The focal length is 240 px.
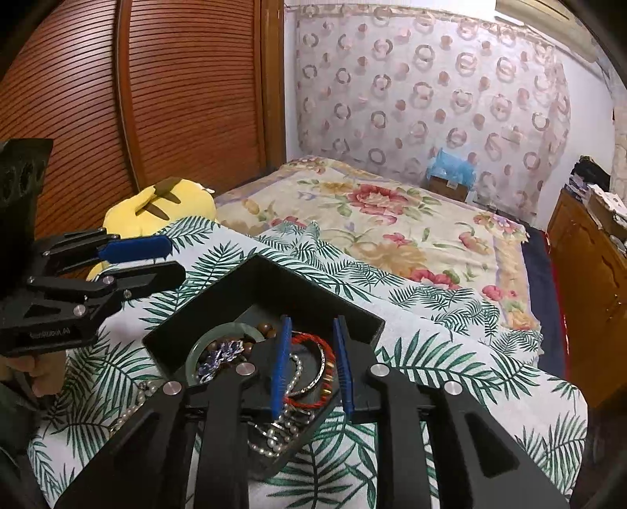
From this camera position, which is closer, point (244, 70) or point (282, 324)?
point (282, 324)

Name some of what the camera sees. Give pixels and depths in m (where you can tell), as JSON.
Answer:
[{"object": "red bracelet", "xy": [313, 368]}, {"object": "yellow plush toy", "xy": [156, 208], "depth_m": 0.565}, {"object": "pearl strand", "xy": [282, 427]}, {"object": "black jewelry box", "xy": [274, 290], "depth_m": 0.212}, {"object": "green jade bangle", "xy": [219, 333]}, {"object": "wooden slatted door", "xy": [156, 98], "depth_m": 0.572}]

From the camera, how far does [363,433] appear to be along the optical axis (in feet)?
0.469

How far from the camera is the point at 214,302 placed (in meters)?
0.191

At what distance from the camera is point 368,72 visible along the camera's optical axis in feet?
4.531

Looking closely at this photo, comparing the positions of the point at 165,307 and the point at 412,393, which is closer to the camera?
the point at 412,393

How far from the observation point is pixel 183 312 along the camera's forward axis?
166 millimetres

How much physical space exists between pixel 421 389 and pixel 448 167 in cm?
188.2

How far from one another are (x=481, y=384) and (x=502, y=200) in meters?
1.898

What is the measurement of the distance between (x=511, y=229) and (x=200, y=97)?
1.518 m

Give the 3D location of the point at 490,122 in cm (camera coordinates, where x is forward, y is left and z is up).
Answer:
(115.2, -128.3, 102.0)

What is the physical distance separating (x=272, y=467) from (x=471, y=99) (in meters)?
2.017

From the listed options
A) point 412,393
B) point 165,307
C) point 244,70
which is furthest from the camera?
point 244,70

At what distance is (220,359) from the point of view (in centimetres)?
15.9

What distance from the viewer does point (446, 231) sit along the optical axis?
0.859 m

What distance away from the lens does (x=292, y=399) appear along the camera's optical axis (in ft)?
0.511

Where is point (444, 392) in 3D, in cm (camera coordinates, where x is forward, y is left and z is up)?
(6.1, -4.2, -4.1)

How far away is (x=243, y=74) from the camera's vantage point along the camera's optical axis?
2.783 ft
